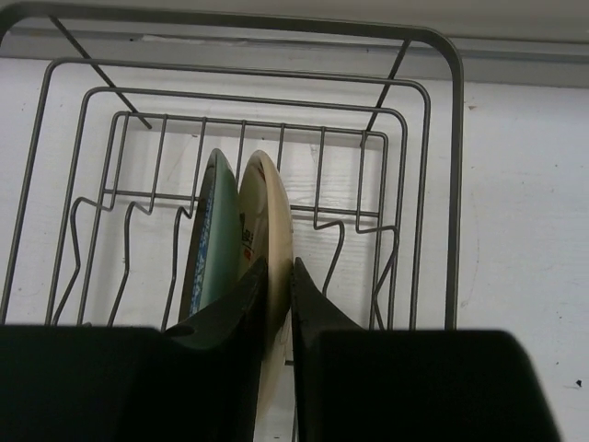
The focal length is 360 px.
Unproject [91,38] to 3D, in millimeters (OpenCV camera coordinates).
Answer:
(-177, -164, 311)

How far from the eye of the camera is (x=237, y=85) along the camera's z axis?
0.987 feet

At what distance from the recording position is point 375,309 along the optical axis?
0.273m

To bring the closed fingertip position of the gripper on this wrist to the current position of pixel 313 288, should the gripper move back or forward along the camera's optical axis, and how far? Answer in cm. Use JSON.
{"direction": "back", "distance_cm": 4.0}

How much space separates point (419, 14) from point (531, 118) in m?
0.123

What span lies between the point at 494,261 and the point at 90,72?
14.55 inches

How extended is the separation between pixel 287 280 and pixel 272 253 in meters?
0.012

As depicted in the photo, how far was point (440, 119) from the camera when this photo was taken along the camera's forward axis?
11.46 inches

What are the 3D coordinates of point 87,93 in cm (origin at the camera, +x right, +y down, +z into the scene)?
(-15.3, -9.8, 26.4)

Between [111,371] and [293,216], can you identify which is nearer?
[111,371]

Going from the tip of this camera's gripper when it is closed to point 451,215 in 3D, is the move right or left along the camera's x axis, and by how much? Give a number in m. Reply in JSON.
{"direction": "right", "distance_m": 0.081}

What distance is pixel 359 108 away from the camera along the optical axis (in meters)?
0.262

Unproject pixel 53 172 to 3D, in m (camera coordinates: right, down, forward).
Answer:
(-0.202, -0.045, 0.299)

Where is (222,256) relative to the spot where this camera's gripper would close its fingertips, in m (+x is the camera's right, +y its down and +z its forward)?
(-0.024, -0.004, -0.001)

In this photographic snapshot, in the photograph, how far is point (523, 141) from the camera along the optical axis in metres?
0.287

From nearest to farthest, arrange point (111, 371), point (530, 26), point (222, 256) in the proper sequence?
1. point (111, 371)
2. point (222, 256)
3. point (530, 26)

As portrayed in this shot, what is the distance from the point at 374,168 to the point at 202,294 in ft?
0.635

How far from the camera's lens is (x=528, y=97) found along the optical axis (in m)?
0.291

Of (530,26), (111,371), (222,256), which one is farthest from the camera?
(530,26)

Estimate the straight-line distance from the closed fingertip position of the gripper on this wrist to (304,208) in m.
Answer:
0.139

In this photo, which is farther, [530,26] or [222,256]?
[530,26]

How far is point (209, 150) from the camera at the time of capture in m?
0.296

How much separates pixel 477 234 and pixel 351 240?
9.8 centimetres

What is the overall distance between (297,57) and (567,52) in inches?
8.63

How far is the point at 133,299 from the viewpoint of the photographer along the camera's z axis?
284 mm

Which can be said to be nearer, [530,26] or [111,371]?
[111,371]

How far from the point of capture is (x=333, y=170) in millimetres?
291
